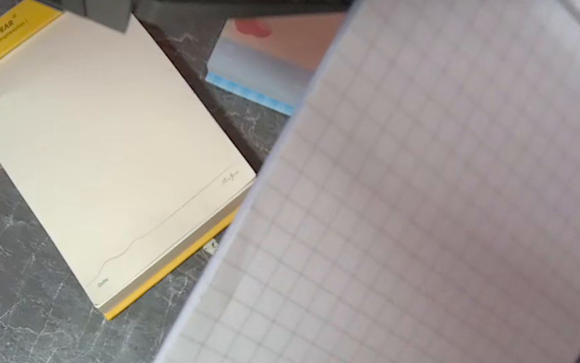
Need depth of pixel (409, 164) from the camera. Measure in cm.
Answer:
9.1
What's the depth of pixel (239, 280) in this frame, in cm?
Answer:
7.9
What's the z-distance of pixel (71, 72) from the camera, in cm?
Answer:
22.1
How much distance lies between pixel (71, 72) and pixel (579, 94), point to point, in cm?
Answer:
20.7
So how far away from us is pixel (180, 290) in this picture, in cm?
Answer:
20.4
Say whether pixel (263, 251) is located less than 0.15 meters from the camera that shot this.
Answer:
yes
